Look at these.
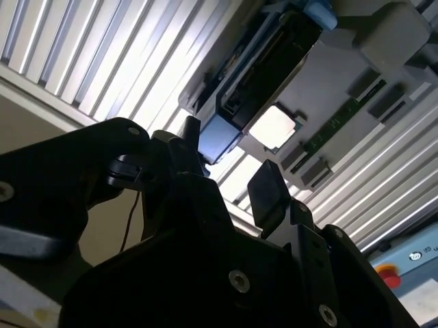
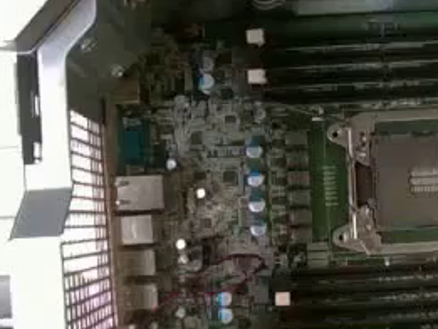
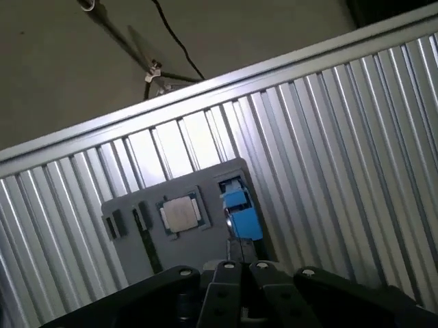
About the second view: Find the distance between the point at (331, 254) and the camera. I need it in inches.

13.7 in

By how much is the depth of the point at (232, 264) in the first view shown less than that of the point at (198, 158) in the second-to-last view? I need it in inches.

11.4 in

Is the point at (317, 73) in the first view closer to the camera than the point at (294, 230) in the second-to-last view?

Yes

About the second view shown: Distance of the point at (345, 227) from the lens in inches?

13.7 in

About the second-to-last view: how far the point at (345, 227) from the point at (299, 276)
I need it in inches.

1.4 in

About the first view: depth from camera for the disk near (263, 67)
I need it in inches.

5.8 in

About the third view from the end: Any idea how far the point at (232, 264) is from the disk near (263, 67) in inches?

4.4 in

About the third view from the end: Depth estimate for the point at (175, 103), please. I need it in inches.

12.4 in

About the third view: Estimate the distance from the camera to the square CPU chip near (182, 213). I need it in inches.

13.8 in

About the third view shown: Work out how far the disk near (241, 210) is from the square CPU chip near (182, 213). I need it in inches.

6.0 in

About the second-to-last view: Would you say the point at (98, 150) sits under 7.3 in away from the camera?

No

